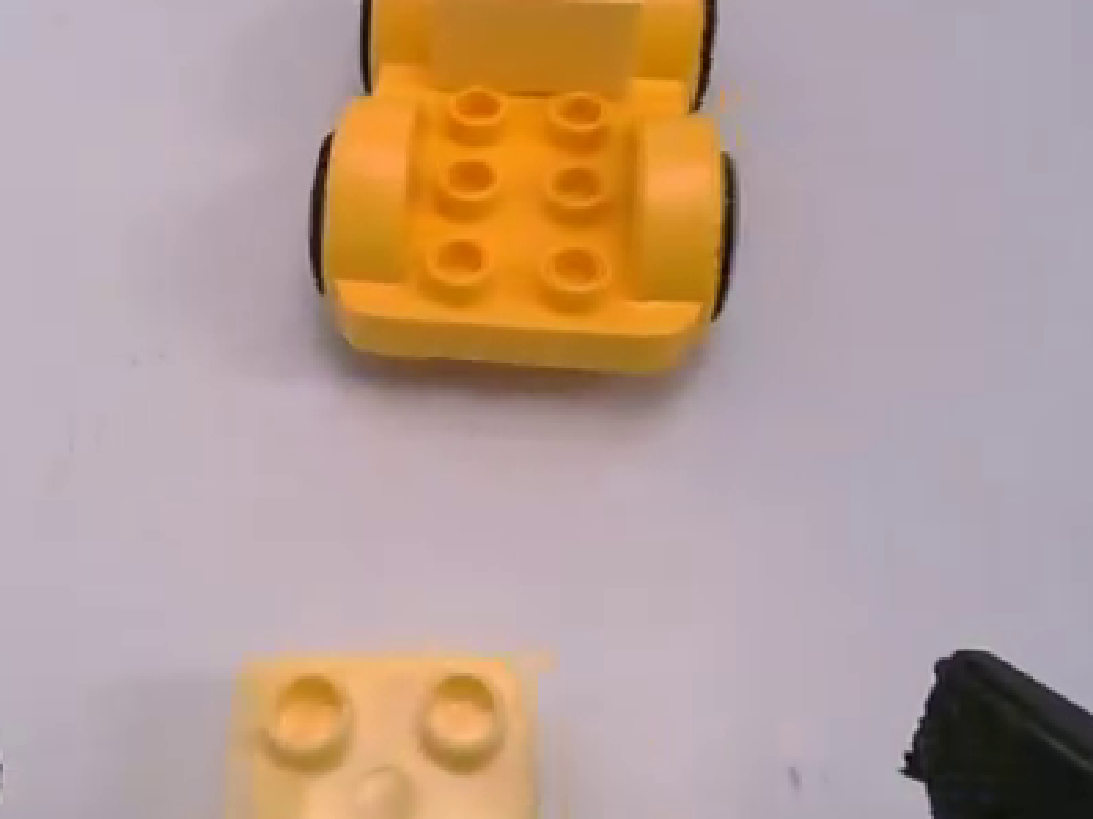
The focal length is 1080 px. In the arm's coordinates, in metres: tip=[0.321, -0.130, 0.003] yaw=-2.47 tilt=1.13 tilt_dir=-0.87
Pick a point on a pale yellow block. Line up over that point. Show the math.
Pale yellow block: at (534, 15)
Where the gripper would land: (472, 795)
Offset right in the image: about 0.013 m
Offset up in the image: about 0.107 m
Image right, in the arm's axes = (cos(yaw), sin(yaw)) = (cos(-2.47), sin(-2.47)) = (-0.783, -0.622)
Image up, in the arm's axes = (-sin(yaw), cos(yaw)) = (0.622, -0.783)
Move = offset right * image right + offset up * image up = 0.013 * (-0.783, -0.622) + 0.107 * (0.622, -0.783) = (0.056, -0.092) m
Goal = tip + move = (0.321, -0.130) + (0.056, -0.092) = (0.377, -0.222) m
Distance to move = sqrt(0.056^2 + (-0.092)^2) = 0.108 m
Already lined up (within 0.02 m)? 0.108 >= 0.02, so no
